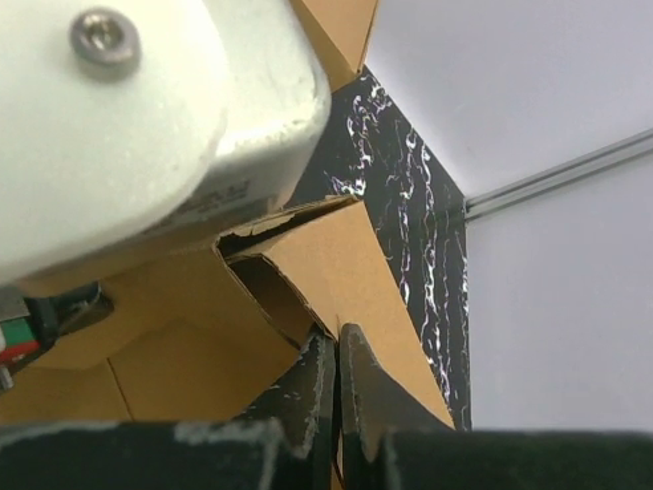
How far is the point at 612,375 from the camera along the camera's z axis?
0.578 metres

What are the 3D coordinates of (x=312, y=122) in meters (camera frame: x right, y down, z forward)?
(-0.001, -0.013, 0.057)

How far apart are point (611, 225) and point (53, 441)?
0.782 metres

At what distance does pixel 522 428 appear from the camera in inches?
23.72

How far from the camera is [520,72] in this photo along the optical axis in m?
0.696

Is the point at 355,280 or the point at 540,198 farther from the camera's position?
the point at 540,198

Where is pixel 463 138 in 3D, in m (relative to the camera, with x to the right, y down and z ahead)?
(0.208, -0.160, 0.790)

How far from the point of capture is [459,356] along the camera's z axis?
62.5 centimetres

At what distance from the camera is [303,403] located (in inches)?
3.52

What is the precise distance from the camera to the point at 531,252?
0.757 meters

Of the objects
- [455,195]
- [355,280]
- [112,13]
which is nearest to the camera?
[112,13]

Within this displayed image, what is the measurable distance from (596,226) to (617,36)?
0.801 feet

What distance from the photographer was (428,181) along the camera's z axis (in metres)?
0.722

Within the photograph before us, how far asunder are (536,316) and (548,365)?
76 mm

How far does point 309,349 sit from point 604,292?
0.638 metres

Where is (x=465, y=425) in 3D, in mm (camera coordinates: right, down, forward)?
(158, 206, 579)

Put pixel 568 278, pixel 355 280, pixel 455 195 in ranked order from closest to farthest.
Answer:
1. pixel 355 280
2. pixel 568 278
3. pixel 455 195

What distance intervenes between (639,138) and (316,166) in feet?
1.693

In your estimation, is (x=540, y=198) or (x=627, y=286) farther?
(x=540, y=198)

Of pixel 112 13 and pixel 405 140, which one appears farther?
pixel 405 140

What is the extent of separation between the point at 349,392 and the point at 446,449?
0.065 meters

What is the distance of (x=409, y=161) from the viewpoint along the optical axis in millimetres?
692

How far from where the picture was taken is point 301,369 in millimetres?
107
